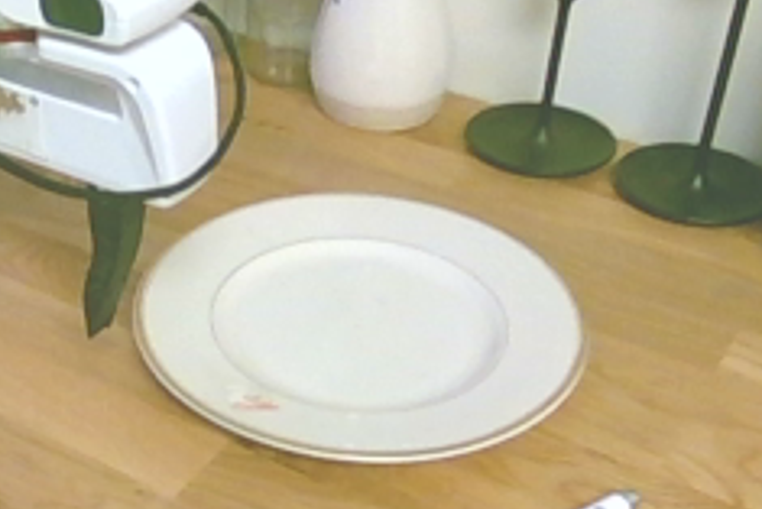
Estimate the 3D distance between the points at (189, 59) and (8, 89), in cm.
9.2
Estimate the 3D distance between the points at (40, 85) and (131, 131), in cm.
5.0
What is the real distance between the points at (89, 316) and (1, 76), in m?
0.130
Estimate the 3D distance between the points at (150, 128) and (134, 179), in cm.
3.4
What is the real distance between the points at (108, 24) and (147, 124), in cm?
4.8
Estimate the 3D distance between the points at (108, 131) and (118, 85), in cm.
2.4
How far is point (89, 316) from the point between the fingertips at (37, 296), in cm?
4.6
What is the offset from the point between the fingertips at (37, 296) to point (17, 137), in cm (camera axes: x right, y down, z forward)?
0.2, -6.9, -8.3
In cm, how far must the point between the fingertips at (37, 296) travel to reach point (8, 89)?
13.1
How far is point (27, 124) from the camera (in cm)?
59.2
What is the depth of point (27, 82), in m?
0.579
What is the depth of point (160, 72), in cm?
53.4
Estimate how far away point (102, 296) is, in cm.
63.8
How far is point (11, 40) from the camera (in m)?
0.560
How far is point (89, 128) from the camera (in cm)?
57.2
